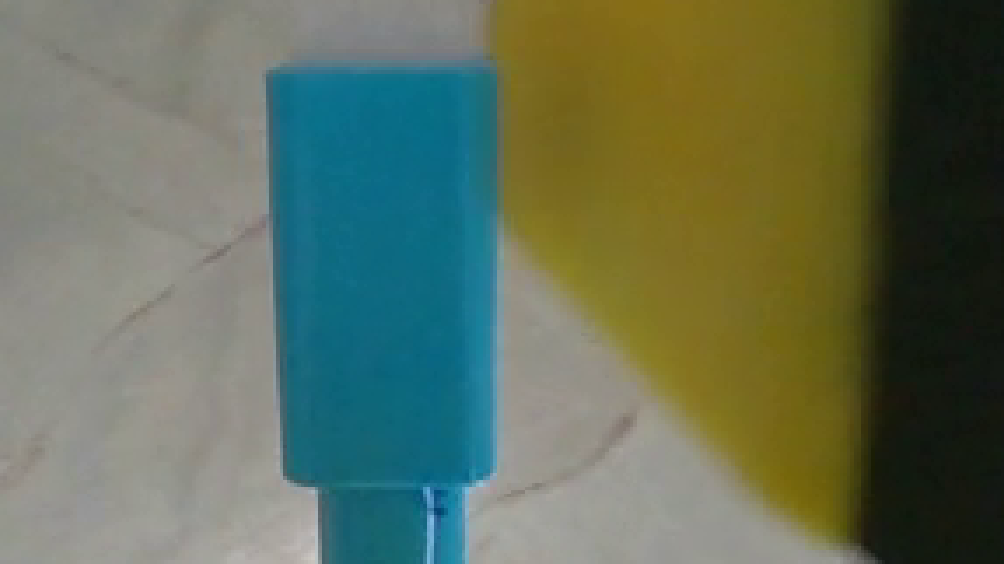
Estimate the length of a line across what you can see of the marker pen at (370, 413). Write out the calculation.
Physical span ~ 1.2 cm
Edges: (281, 413), (491, 413)
Span in pixels = 491 - 281 = 210 px
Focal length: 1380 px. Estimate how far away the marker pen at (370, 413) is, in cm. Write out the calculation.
Depth = focal length * physical span / span in pixels = 1380 * 1.2 / 210 = 7.9 cm
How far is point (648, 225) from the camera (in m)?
0.076
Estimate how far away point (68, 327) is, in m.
0.136
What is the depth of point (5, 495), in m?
0.136
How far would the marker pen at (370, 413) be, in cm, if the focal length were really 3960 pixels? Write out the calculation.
Depth = focal length * physical span / span in pixels = 3960 * 1.2 / 210 = 22.6 cm
